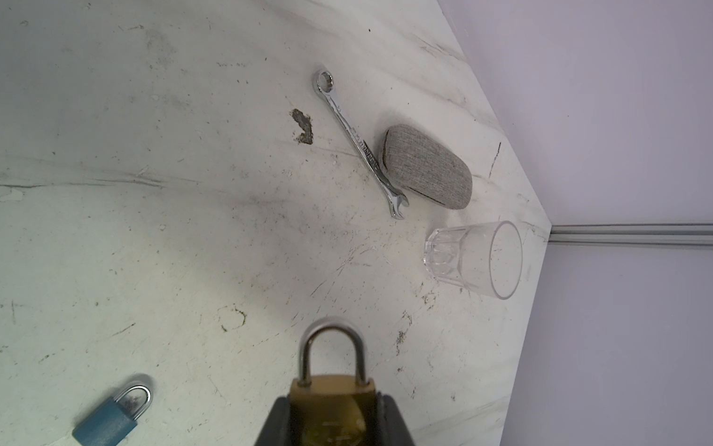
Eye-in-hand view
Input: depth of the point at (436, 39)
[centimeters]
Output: 43.8 cm
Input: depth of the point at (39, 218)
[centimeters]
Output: 17.2 cm
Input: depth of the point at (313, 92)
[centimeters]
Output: 30.3 cm
